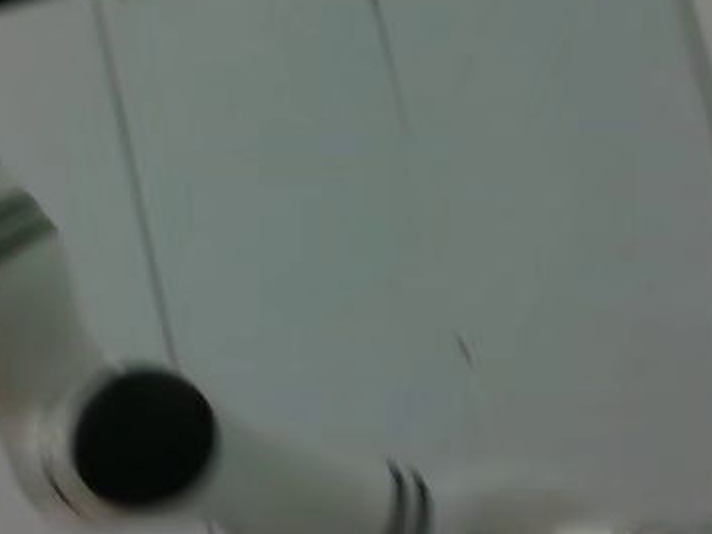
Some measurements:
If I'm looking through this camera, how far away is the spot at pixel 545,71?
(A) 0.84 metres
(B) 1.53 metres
(B)
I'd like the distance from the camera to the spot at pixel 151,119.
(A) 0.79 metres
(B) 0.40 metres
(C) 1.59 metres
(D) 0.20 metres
(C)
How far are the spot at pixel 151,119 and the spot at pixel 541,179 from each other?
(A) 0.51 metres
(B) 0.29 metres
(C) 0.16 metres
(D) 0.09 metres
(A)
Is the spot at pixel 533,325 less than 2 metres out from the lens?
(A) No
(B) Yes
(B)
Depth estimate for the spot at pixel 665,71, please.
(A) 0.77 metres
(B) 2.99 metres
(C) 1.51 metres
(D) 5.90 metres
(C)
